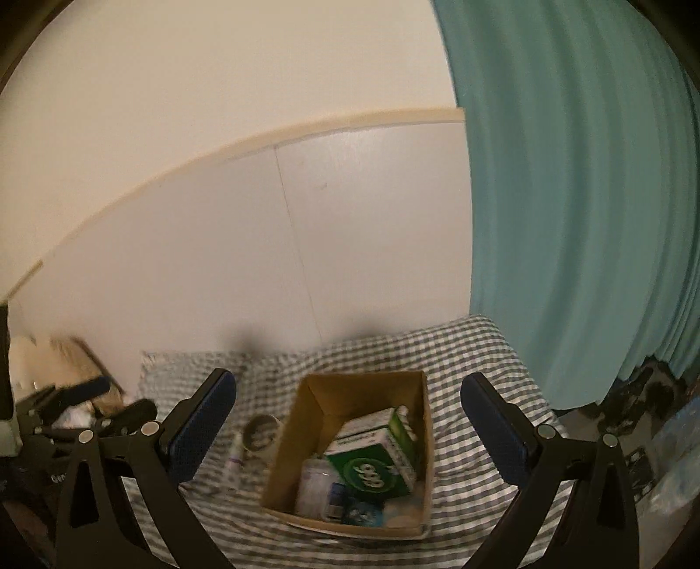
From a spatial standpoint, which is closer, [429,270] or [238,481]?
[238,481]

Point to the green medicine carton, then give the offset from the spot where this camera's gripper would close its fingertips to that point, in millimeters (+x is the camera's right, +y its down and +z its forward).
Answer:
(376, 463), offset (28, 150, 121)

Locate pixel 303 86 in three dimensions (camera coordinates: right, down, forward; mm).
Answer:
(-77, -336, 338)

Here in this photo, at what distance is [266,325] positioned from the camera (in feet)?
1.82

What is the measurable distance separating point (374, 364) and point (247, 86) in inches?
21.54

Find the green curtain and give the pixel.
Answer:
(581, 197)

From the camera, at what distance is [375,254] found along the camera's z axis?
1.587ft

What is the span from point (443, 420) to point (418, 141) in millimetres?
452

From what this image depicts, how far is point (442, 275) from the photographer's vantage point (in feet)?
1.66

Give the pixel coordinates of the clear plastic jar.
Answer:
(315, 486)

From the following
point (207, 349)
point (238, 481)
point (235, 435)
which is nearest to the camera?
point (238, 481)

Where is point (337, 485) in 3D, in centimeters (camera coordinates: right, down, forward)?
(-1.6, 23.3, 26.5)

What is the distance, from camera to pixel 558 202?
0.49 meters

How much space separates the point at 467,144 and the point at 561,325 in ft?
2.13

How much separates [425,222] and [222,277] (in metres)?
0.40

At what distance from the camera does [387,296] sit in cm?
52.6

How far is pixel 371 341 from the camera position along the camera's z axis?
52.7cm

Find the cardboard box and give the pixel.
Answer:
(420, 394)

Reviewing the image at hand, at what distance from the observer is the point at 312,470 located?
288mm

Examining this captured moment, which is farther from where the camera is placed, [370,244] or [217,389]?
[370,244]

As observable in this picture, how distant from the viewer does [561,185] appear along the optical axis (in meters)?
0.46
